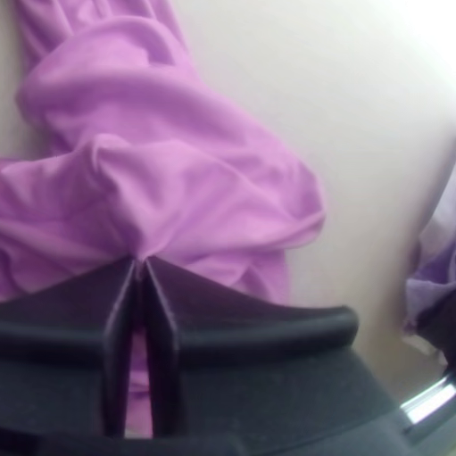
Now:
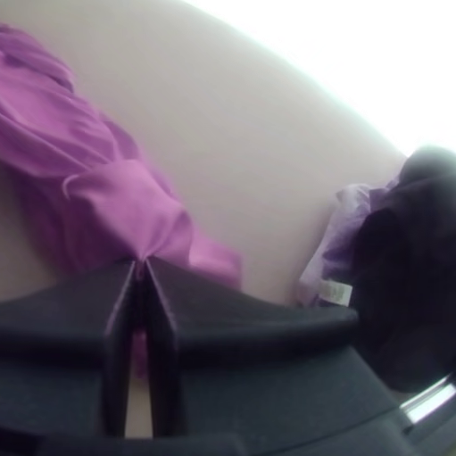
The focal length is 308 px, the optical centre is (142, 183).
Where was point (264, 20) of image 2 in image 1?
out of view
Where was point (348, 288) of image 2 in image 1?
out of view
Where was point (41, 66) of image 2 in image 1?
out of view
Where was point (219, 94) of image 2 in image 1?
out of view
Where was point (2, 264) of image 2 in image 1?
[1, 135]
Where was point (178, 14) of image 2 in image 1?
out of view
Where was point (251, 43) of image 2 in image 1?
out of view
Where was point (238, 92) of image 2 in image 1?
out of view
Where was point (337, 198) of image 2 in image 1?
out of view
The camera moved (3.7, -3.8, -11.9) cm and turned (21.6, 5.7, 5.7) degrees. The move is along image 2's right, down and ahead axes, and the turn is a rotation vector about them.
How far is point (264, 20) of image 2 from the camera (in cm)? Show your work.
Match in image 1: out of view, so can't triangulate
Depth by eye: about 50.6 cm
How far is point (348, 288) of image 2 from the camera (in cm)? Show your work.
Match in image 1: out of view, so can't triangulate
Depth by eye: about 19.0 cm
